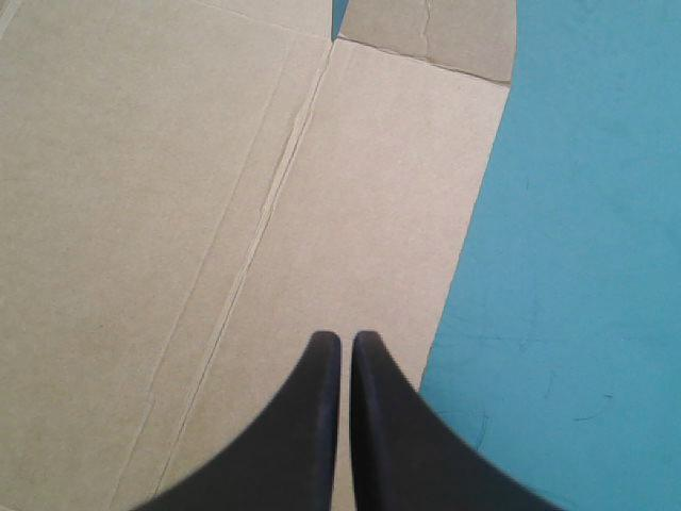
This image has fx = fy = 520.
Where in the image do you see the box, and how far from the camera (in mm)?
(426, 213), 264 millimetres
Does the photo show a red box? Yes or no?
No.
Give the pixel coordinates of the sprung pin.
No sprung pin in this image.
